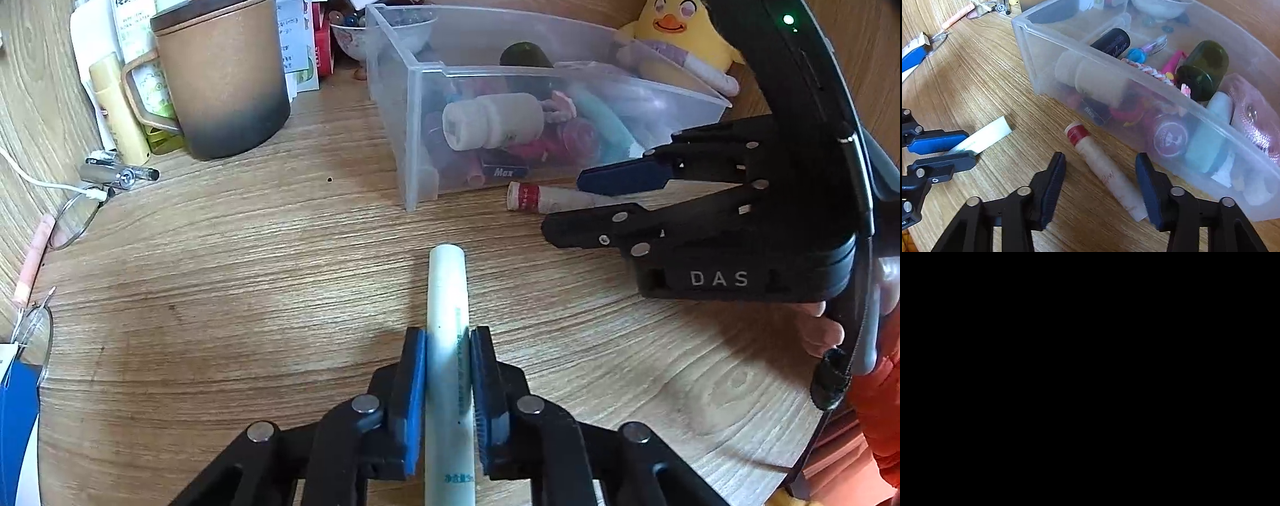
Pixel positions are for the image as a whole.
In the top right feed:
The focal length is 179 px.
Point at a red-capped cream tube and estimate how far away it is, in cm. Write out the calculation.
Location: (1103, 167)
Opposite edges: (1099, 179), (1116, 164)
Span in pixels = √((1116 - 1099)² + (179 - 164)²) = 23 px
Actual span ≈ 1.5 cm
Depth = focal length × actual span / span in pixels = 179 × 1.5 / 23 = 11.7 cm
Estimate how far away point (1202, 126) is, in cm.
6.8
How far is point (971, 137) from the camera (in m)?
0.11
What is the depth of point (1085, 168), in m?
0.12
